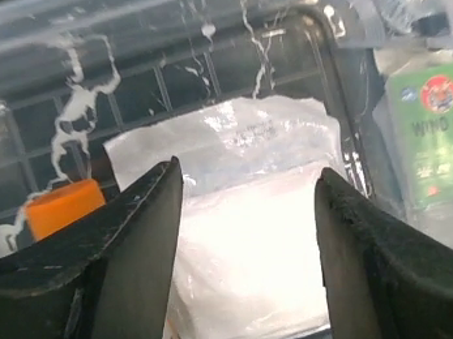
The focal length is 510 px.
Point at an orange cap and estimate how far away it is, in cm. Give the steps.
Location: (65, 205)
Endpoints: (29, 223), (99, 188)
Span in pixels = sqrt((99 - 29)**2 + (223 - 188)**2) = 78 px
Real span ~ 2.8 cm
Depth = focal length * real span / span in pixels = 510 * 2.8 / 78 = 18.3 cm
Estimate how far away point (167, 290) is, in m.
0.131
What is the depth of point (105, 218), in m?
0.101
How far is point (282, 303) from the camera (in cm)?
21.4
